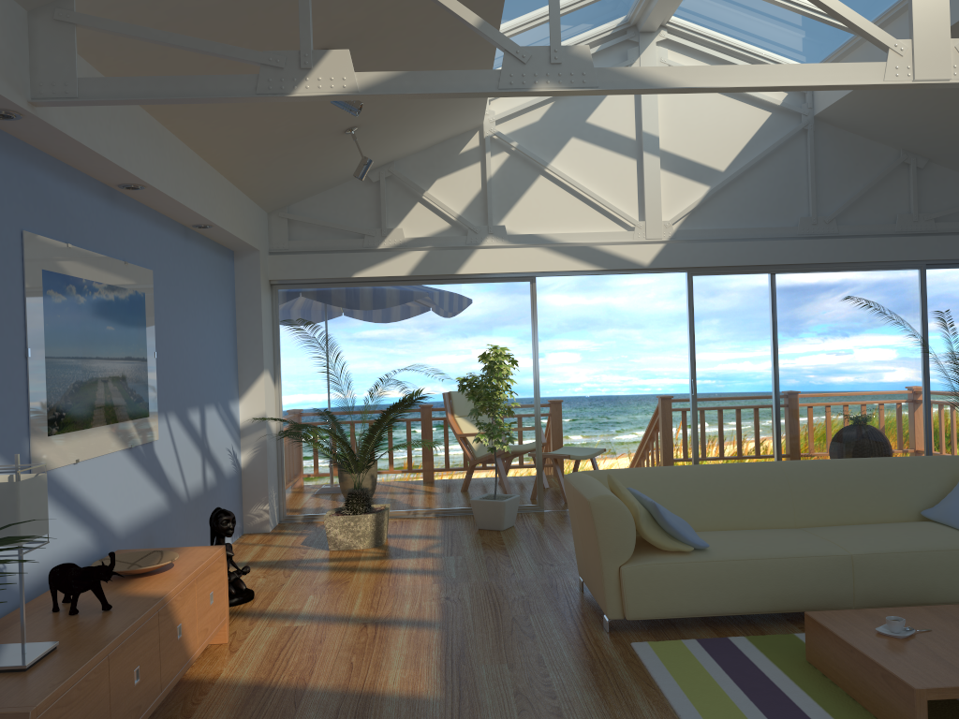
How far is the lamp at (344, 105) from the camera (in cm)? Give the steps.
Edges: (349, 51), (335, 106)
Real size ≈ 29.0 cm
Size in pixels = √((349 - 335)² + (106 - 51)²) = 57 px
Focal length ≈ 830 px
Depth = focal length · real size / size in pixels = 830 · 29.0 / 57 = 422.3 cm
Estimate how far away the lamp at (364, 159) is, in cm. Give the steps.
Edges: (353, 126), (363, 180)
Real size ≈ 37.0 cm
Size in pixels = √((363 - 353)² + (180 - 126)²) = 55 px
Depth = focal length · real size / size in pixels = 830 · 37.0 / 55 = 558.4 cm
